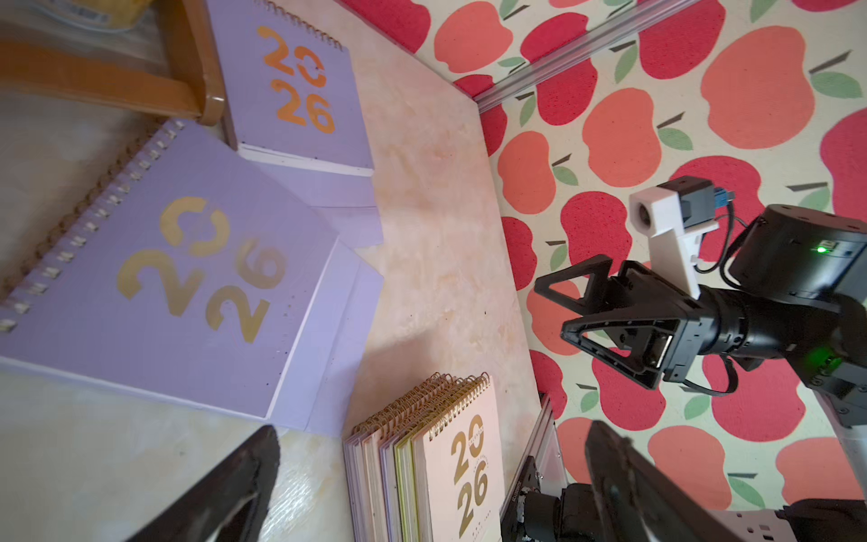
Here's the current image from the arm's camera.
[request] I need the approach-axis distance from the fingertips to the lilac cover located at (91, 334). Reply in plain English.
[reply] The gripper's remaining advance to be level with the lilac cover located at (91, 334) is 6.2 centimetres.
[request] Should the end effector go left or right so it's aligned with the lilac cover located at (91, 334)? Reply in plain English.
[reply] With the gripper as reference, the lilac cover located at (91, 334) sits to the left.
